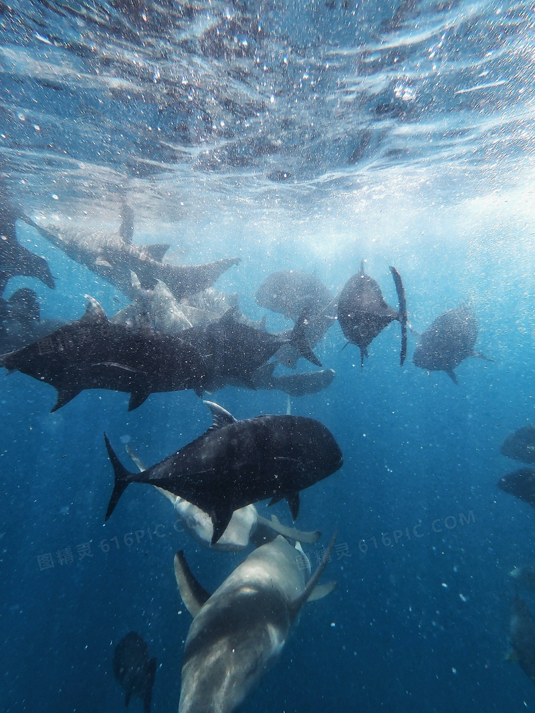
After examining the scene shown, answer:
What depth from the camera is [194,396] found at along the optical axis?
15016mm

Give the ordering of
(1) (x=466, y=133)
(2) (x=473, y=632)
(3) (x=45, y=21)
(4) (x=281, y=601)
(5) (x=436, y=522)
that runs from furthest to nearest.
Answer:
(1) (x=466, y=133)
(5) (x=436, y=522)
(2) (x=473, y=632)
(3) (x=45, y=21)
(4) (x=281, y=601)

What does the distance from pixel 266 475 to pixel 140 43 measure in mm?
10843

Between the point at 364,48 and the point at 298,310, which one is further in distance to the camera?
the point at 298,310

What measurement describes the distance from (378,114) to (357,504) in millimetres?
14825

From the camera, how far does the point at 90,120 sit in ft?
37.1

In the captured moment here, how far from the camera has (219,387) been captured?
9.38 m

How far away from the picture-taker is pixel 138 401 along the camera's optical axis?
5.02 metres

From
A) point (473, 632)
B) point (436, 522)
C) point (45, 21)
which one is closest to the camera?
point (45, 21)

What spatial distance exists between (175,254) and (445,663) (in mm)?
37172

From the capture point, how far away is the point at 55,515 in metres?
9.98

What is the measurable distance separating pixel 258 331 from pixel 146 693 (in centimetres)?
711

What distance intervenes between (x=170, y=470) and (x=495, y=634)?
11012mm

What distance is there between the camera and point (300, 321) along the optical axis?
23.5 ft

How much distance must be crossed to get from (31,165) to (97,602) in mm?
19415

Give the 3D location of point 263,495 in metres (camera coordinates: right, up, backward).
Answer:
(-0.04, -1.69, -3.64)

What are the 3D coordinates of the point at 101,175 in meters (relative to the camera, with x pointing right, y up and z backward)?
(-9.14, 10.00, -16.55)

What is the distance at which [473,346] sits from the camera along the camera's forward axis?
10484 mm

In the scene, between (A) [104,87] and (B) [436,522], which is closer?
(A) [104,87]

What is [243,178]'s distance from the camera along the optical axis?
17391 millimetres

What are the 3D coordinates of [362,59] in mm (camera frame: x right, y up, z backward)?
(2624, 8252, -8312)

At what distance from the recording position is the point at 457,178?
796 inches

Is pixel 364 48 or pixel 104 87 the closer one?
pixel 364 48
